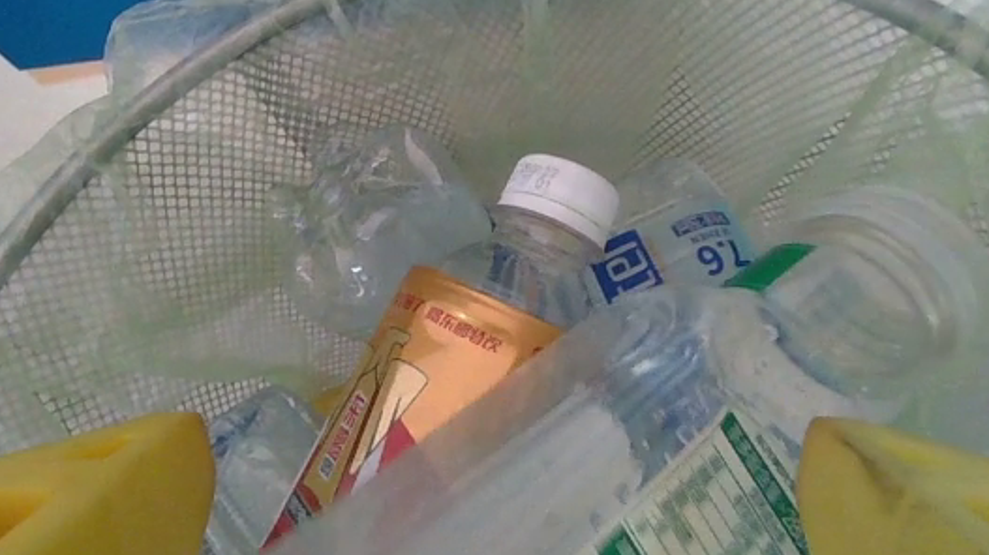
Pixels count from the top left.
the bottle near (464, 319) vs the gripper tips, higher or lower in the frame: higher
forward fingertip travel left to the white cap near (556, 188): 0.099 metres
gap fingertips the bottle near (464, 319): 0.073 metres
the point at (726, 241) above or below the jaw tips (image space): above
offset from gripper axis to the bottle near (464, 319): left by 0.009 metres; down by 0.029 metres
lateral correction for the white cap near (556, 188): right by 0.013 metres
